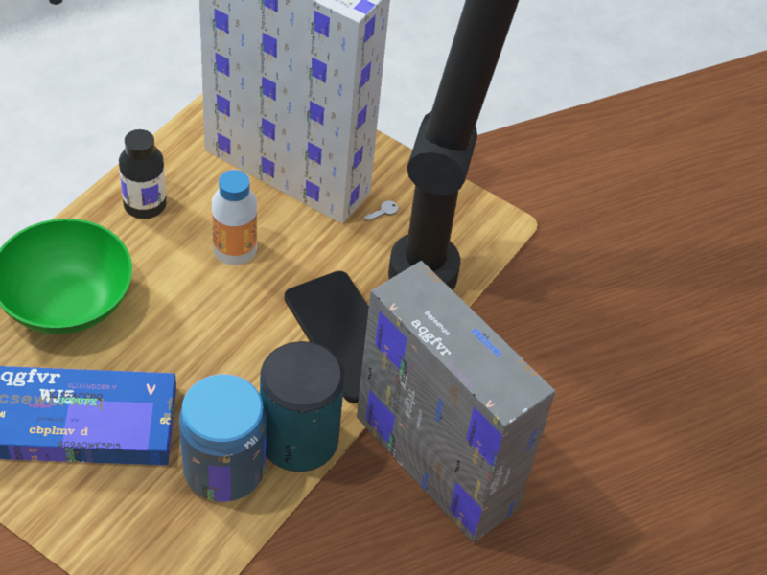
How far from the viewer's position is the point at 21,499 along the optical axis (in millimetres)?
1227

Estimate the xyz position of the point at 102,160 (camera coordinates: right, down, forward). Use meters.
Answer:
(-0.516, -0.233, 2.524)

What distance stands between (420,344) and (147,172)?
407 mm

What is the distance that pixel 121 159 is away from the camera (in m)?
1.392

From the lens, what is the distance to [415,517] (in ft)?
4.099

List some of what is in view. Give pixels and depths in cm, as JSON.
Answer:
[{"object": "can", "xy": [302, 404], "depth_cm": 118.1}]

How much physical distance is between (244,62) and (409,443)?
1.370ft

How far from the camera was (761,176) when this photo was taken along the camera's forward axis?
1550mm

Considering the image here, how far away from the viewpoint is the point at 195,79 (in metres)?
2.674

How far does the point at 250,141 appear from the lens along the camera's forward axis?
1.447 meters

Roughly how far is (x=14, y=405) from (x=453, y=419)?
16.10 inches

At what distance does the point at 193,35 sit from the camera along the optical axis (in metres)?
2.749

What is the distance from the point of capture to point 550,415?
1329mm

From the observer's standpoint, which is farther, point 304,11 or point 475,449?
point 304,11

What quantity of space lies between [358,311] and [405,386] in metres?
0.200

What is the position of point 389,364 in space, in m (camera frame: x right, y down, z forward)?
(0.005, 0.067, 1.193)

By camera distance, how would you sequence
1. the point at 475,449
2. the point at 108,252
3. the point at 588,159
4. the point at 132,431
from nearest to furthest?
the point at 475,449 < the point at 132,431 < the point at 108,252 < the point at 588,159

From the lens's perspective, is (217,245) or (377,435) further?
(217,245)
